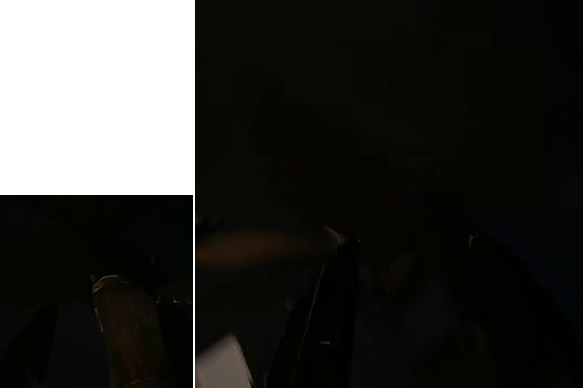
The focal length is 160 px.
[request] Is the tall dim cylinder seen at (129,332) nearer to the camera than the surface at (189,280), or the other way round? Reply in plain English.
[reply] Between the surface at (189,280) and the tall dim cylinder seen at (129,332), the one more in the foreground is the tall dim cylinder seen at (129,332).
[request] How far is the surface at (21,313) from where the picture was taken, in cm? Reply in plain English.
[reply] Along the camera's viewing axis, the surface at (21,313) is 44.0 centimeters out.
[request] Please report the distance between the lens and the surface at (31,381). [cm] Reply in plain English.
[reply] The camera is separated from the surface at (31,381) by 6.6 centimeters.
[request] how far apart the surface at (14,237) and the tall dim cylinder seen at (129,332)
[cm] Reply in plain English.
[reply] The actual distance between the surface at (14,237) and the tall dim cylinder seen at (129,332) is close to 42.7 centimeters.
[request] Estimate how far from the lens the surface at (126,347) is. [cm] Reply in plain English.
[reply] Measured from the camera, the surface at (126,347) is 10.8 centimeters away.
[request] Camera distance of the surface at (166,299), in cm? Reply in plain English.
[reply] The depth of the surface at (166,299) is 43.7 centimeters.
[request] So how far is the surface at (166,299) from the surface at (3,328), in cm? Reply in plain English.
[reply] The surface at (166,299) and the surface at (3,328) sit about 43.7 centimeters from each other.
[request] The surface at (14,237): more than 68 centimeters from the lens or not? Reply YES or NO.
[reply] NO
